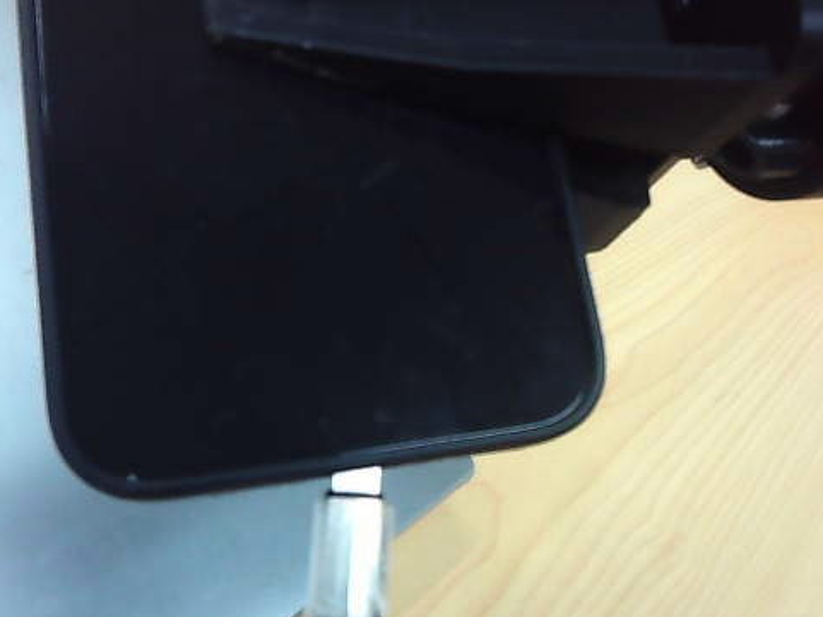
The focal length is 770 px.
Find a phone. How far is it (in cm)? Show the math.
Position in the image: (303, 277)
Opposite edges: (34, 224), (566, 184)
Span in the image = √((566 - 34)² + (224 - 184)²) = 534 px
Actual span ≈ 7.7 cm
Distance = focal length · actual span / span in the image = 770 · 7.7 / 534 = 11.1 cm
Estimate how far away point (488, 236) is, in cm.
11.6
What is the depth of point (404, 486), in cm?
22.1
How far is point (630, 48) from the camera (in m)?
0.109
